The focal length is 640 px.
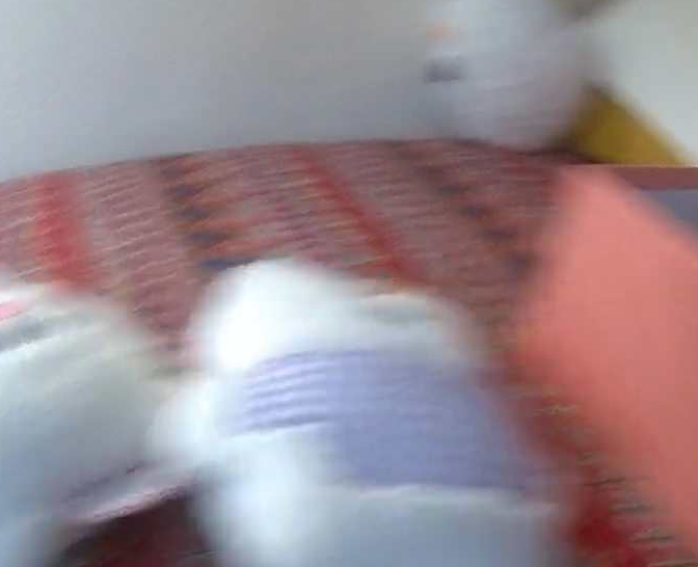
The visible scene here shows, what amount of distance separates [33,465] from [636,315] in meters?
0.311

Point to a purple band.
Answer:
(366, 459)

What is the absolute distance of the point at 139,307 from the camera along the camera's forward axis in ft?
1.529

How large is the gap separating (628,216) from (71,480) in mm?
308

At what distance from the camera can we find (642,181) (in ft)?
1.308

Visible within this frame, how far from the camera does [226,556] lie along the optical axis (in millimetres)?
292

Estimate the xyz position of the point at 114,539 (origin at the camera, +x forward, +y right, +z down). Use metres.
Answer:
(0.295, -0.121, 0.124)

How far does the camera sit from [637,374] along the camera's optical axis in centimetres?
34.0

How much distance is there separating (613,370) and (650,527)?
0.095 meters

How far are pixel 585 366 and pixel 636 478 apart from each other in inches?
2.97

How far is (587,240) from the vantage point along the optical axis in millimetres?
365

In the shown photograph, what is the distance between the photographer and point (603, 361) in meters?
0.363

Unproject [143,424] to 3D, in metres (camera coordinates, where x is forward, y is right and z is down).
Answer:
(0.279, -0.093, 0.060)

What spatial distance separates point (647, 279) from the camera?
0.327 m

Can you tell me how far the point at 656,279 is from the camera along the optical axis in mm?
321
